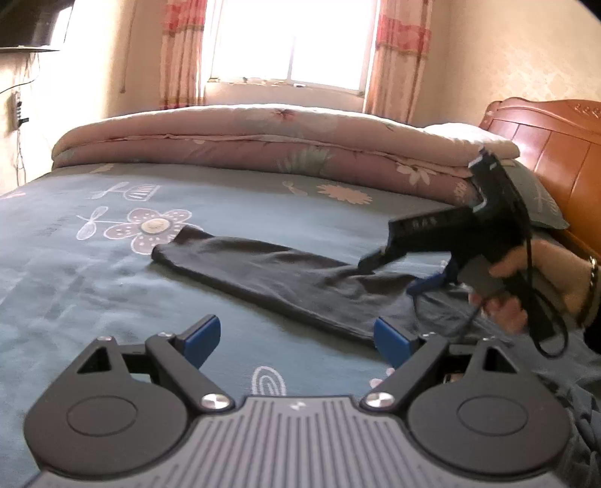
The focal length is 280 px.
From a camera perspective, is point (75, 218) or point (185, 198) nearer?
point (75, 218)

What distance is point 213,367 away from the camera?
21.9 cm

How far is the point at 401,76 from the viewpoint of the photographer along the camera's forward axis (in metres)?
1.875

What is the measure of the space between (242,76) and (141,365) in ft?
8.478

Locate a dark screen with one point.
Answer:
(29,22)

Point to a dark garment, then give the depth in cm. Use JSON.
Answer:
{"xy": [282, 277], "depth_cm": 34.6}

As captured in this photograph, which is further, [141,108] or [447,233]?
[141,108]

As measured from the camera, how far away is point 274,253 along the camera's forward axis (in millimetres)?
388

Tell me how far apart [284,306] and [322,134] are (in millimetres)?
654

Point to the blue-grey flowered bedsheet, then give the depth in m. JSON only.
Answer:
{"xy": [112, 285], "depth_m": 0.284}

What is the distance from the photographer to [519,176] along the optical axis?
29.10 inches

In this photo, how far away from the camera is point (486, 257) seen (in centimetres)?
20.7

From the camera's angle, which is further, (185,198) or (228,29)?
(228,29)

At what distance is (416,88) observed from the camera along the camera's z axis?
74.58 inches

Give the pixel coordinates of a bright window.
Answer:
[293, 41]

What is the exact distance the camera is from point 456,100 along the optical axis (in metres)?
1.738

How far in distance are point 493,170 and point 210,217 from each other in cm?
43.5

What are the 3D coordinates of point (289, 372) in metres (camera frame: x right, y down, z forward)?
(-0.007, 0.103, 0.228)

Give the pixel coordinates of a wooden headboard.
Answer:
[555,149]

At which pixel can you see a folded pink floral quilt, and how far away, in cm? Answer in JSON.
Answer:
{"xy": [262, 142], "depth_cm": 80.5}

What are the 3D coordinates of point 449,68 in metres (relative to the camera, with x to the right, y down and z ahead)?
(1.317, -1.606, 1.774)

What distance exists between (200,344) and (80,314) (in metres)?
0.229

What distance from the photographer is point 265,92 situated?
207.5 cm
